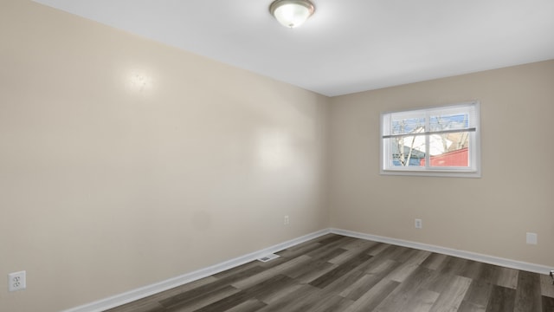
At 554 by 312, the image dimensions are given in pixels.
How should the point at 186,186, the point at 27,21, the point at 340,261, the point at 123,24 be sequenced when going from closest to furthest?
the point at 27,21
the point at 123,24
the point at 186,186
the point at 340,261

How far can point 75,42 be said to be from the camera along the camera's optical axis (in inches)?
86.6

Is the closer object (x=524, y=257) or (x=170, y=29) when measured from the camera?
(x=170, y=29)

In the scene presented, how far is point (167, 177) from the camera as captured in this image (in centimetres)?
274

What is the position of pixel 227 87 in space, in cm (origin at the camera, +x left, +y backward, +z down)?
(58, -330, -80)

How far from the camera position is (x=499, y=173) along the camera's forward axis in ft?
11.1

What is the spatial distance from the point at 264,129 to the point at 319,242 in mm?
1928

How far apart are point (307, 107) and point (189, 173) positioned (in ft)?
7.64

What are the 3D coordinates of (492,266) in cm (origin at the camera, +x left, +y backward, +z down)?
(-252, -329, 129)

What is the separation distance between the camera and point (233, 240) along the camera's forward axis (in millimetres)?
3330

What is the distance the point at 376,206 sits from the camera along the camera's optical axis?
14.4ft

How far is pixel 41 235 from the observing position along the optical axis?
6.68ft

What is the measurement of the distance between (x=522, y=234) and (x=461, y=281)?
1.05 metres

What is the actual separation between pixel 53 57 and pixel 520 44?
4.07 m

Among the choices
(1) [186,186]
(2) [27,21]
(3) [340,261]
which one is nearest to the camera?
(2) [27,21]

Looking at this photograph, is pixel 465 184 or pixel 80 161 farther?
pixel 465 184

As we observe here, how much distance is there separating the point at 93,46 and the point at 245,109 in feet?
5.49

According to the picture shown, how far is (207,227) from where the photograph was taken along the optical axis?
3.06m

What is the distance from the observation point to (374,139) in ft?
14.5

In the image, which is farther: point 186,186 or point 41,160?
point 186,186

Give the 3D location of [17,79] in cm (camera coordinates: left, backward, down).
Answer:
(179, -195, -53)

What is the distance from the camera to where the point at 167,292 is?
8.64ft

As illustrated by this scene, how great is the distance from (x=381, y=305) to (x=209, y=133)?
236 centimetres
